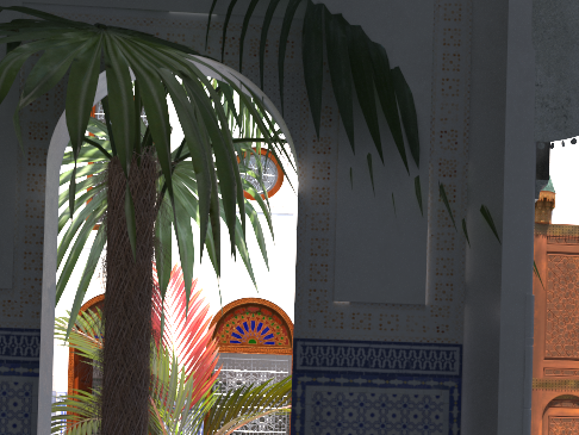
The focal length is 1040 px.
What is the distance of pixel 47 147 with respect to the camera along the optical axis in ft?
9.84

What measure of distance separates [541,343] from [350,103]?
4947mm

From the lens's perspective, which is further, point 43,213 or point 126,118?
point 43,213

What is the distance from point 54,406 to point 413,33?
4665mm

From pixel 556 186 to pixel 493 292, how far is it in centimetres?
501

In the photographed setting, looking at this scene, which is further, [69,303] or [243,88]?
[69,303]

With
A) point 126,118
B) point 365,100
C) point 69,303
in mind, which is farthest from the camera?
point 69,303

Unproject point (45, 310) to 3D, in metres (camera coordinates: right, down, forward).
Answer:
(-0.64, 0.25, 2.80)

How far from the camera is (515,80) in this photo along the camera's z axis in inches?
108

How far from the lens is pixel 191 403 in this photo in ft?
21.3

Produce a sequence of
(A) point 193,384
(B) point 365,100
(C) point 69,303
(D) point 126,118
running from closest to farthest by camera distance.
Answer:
1. (D) point 126,118
2. (B) point 365,100
3. (A) point 193,384
4. (C) point 69,303

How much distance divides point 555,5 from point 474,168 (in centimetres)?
49

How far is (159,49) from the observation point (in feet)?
9.23

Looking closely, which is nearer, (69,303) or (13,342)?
(13,342)

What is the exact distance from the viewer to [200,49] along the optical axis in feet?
10.0

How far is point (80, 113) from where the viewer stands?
244 cm

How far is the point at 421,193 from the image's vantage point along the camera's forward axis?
9.71 feet

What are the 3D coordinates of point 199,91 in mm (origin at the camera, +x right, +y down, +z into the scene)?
(-215, -298, 2672)

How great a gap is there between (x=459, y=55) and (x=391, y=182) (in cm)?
41

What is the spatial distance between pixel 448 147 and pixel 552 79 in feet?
1.24

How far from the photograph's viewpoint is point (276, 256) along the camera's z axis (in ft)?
25.0

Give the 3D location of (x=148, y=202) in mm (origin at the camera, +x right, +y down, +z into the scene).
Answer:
(-433, -41, 3343)

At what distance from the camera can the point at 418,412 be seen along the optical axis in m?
2.84
